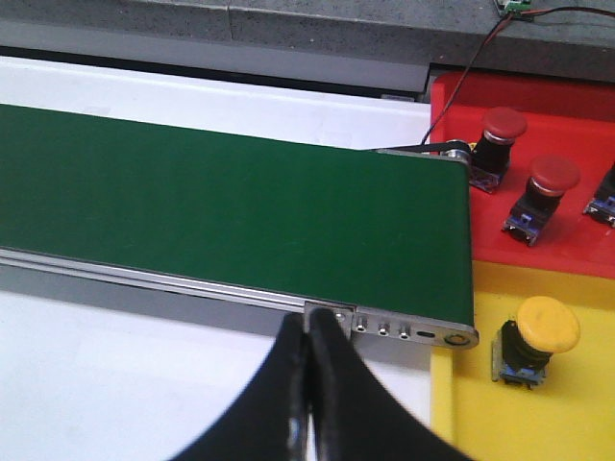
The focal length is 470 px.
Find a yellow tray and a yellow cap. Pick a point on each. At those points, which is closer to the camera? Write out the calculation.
Yellow tray: at (562, 420), depth ≈ 32.7 cm
Yellow cap: at (548, 326), depth ≈ 29.3 cm
Depths: 29.3 < 32.7
Closer to the camera: yellow cap
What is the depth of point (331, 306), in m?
0.312
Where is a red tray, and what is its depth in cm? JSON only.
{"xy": [571, 115], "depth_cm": 52.6}
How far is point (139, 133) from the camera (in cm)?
41.5
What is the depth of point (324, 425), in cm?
7.5
